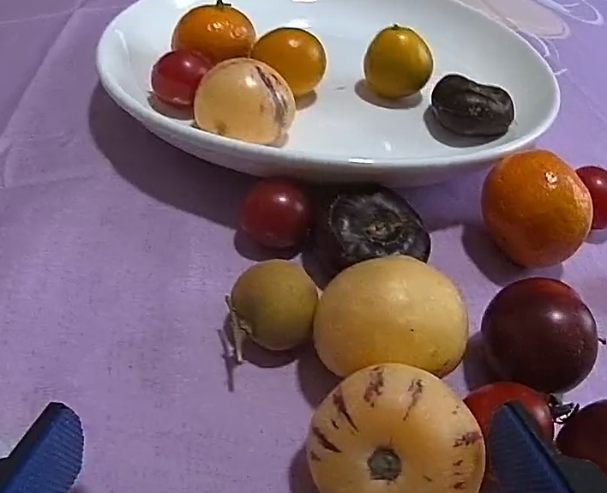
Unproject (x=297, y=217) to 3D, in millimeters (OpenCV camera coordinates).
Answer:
(-2, -11, 194)

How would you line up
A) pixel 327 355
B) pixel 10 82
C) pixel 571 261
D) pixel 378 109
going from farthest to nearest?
1. pixel 10 82
2. pixel 378 109
3. pixel 571 261
4. pixel 327 355

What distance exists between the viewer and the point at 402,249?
185 millimetres

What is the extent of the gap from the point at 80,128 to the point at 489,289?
21.9 cm

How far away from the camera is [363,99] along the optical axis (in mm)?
282

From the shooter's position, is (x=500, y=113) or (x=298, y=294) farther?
(x=500, y=113)

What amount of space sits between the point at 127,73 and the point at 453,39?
0.22 metres

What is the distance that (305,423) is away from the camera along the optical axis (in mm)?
156

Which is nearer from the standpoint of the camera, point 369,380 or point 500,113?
point 369,380

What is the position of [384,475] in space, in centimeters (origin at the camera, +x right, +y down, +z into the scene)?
(1.9, 5.4, 11.6)

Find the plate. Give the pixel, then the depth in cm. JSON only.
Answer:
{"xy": [456, 165], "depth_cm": 19.7}

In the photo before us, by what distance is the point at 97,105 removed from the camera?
0.28 meters

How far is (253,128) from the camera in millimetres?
220

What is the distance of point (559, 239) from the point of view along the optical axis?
0.18 m

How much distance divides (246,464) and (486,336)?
0.281 ft

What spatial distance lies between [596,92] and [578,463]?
36.4 cm

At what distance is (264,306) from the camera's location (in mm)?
162

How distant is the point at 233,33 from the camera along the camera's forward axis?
0.853ft
